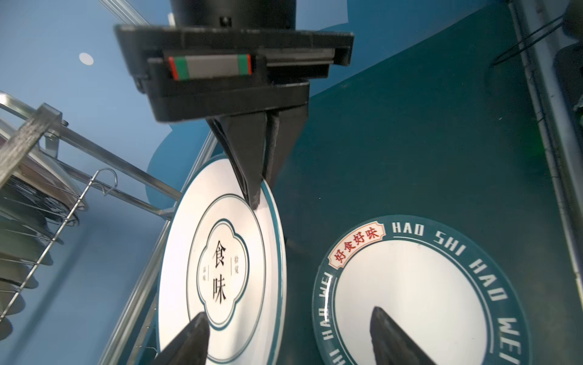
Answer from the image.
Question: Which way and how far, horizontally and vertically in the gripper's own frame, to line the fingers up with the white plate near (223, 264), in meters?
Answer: left by 0.052 m, down by 0.034 m

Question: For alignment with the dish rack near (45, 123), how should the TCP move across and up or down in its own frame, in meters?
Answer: left by 0.236 m, up by 0.062 m

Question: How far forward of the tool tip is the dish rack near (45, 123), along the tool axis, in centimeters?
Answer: approx. 15.5 cm

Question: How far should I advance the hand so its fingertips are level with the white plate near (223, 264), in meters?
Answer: approx. 0.072 m

